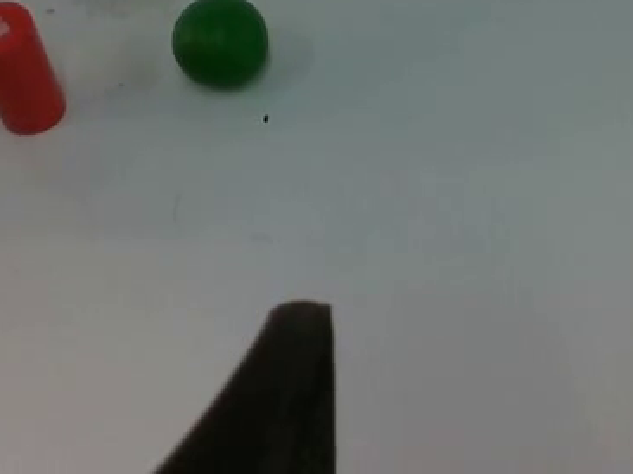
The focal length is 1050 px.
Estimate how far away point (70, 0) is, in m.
0.535
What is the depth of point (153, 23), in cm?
52.5
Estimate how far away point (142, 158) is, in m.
0.471
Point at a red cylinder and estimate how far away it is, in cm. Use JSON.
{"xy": [2, 40], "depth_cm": 43.5}
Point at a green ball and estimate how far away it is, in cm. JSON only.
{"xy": [220, 37], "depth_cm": 47.2}
